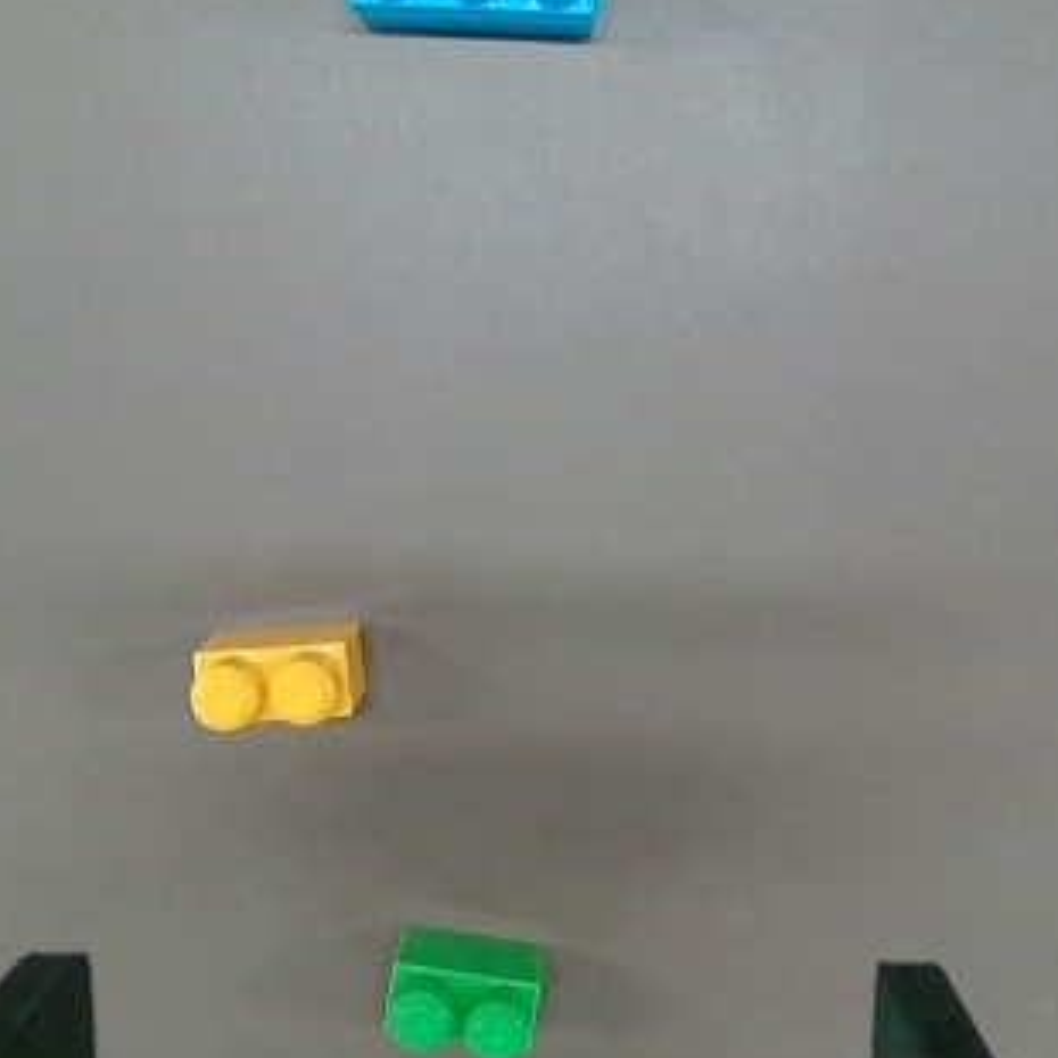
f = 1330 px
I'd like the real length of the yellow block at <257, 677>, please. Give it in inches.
2.6 in.
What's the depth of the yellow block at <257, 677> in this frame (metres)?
0.528 m.
